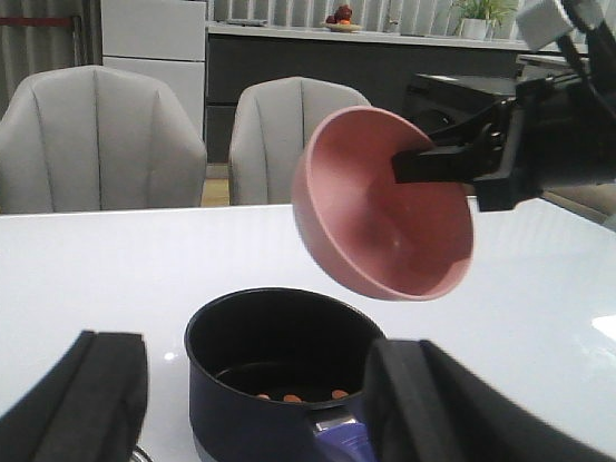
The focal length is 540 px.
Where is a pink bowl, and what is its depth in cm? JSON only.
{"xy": [394, 242], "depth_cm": 39.4}
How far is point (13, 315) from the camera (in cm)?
60.8
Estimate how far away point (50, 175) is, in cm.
126.5
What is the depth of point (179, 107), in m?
1.33
